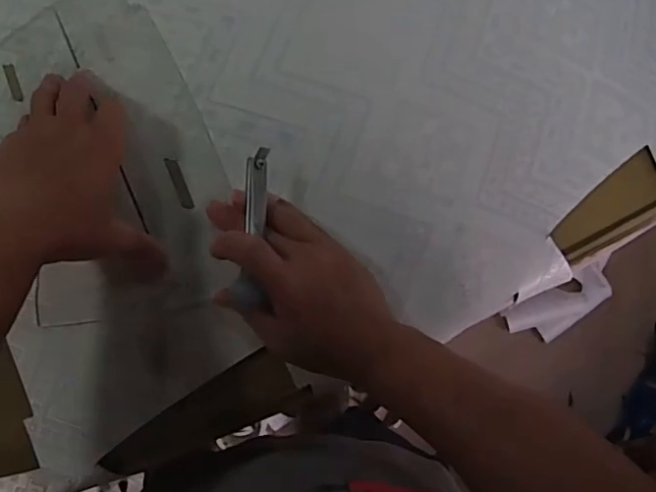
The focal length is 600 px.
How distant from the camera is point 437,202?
477 mm

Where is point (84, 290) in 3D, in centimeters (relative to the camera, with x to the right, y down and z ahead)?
(-18.0, 3.2, 41.9)

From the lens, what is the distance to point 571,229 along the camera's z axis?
50.2 cm

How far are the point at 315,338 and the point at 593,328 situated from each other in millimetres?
1316

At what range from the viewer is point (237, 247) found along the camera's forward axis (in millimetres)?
388

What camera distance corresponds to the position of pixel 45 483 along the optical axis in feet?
1.321

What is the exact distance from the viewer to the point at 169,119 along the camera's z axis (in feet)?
1.451

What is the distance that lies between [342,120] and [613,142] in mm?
268

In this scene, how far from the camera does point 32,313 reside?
0.412 metres

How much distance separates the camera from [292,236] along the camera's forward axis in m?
0.415

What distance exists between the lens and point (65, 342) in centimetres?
41.5

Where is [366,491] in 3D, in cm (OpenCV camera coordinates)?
(2.9, 15.3, 36.0)

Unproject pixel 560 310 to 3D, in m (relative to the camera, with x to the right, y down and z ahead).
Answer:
(0.582, 0.145, 1.411)

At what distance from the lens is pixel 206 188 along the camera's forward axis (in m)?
0.441

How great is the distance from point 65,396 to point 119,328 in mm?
68

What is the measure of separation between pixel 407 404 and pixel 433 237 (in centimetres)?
14.5
